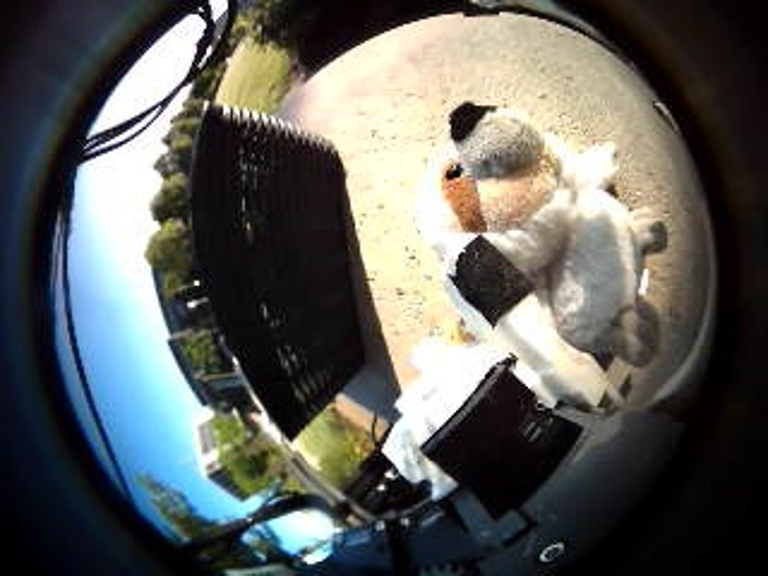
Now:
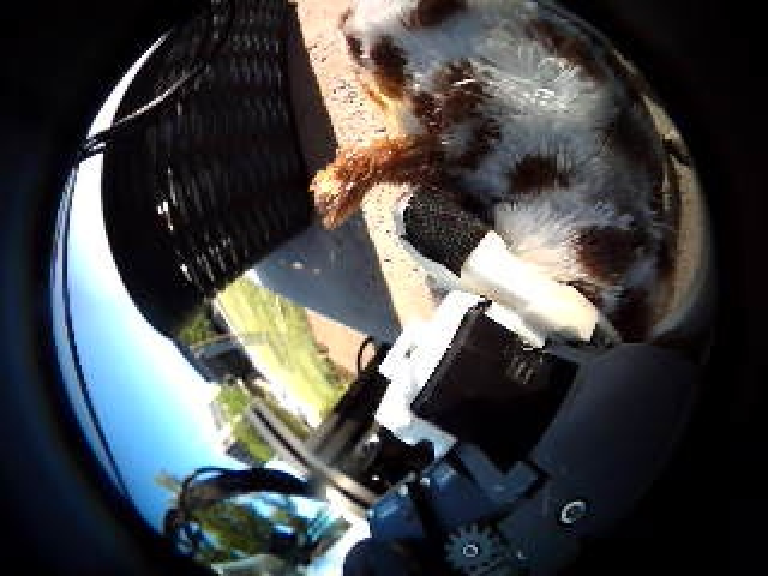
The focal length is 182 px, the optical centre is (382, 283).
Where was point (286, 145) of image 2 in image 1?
[354, 336]
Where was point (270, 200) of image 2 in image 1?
[346, 370]
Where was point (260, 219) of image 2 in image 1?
[341, 381]
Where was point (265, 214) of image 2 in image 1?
[344, 378]
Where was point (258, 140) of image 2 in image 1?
[340, 342]
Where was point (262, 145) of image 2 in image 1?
[342, 343]
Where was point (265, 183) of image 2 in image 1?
[344, 363]
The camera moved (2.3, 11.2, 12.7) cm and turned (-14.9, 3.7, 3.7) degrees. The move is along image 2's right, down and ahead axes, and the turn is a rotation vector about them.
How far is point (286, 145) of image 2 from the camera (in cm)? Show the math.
In image 1: (354, 336)
Lens distortion: too large to triangulate
Depth by eye ≈ 10.4 cm
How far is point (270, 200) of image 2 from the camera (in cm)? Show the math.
In image 1: (346, 370)
Lens distortion: too large to triangulate
Depth by eye ≈ 10.7 cm
